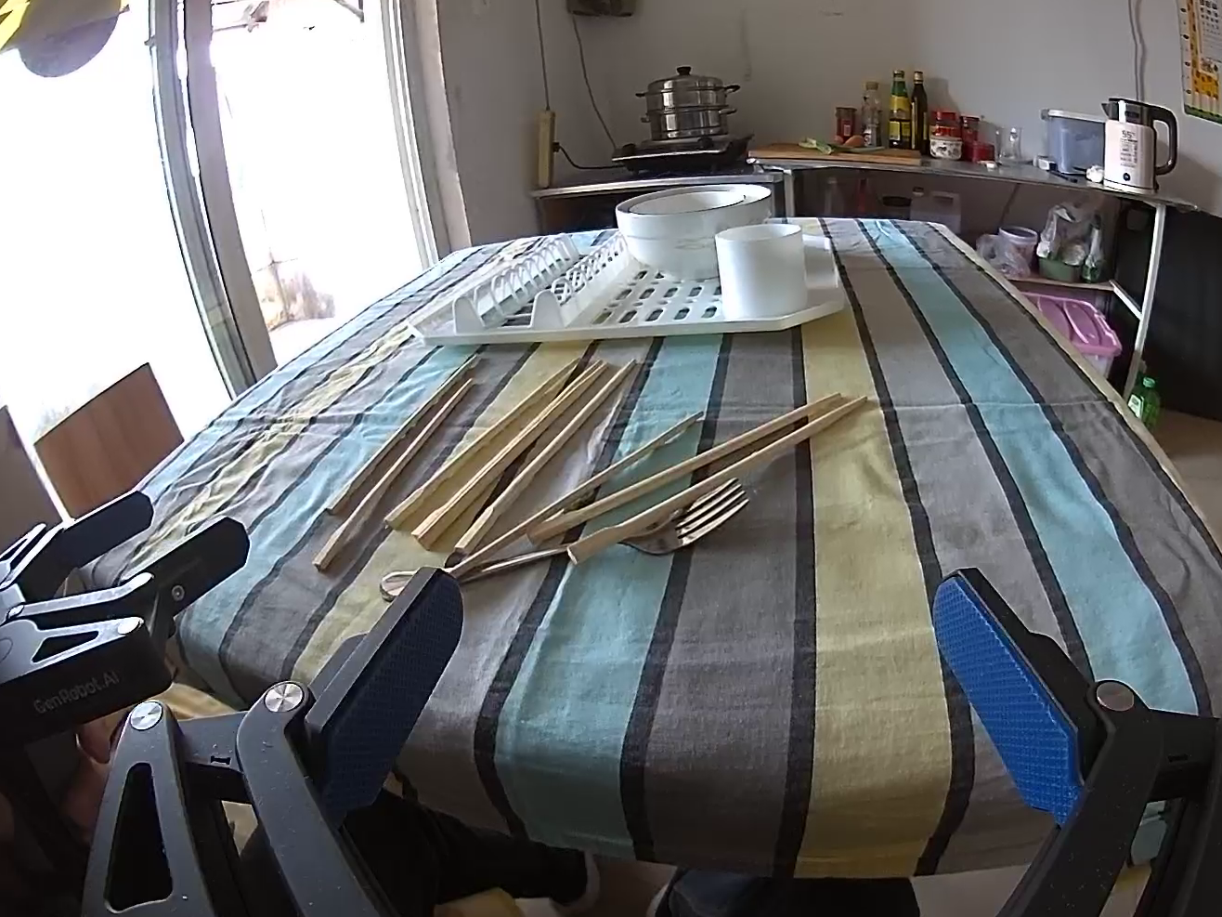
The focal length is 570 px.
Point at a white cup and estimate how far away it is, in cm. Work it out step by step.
Location: (760, 271)
Endpoints: (718, 275), (805, 266)
Span in pixels = sqrt((805 - 718)**2 + (275 - 266)**2) = 87 px
Actual span ~ 6.6 cm
Distance from the camera = focal length * actual span / span in pixels = 570 * 6.6 / 87 = 43.2 cm
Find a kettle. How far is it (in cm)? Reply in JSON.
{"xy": [1135, 141], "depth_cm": 94.4}
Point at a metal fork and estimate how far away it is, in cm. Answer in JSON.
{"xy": [689, 525], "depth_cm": 24.6}
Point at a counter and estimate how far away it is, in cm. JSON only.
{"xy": [940, 163], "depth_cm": 126.1}
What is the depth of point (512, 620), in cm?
20.4
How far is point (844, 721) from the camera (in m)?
0.156
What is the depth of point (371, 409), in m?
0.375
